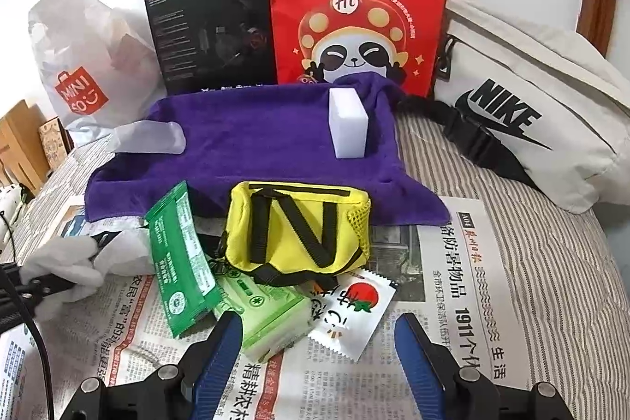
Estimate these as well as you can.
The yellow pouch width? 98 millimetres.
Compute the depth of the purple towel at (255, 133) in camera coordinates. 334 millimetres.
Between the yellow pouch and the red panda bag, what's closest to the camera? The yellow pouch.
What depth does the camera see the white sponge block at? 257 millimetres.
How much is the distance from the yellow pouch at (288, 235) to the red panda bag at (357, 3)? 322 millimetres.
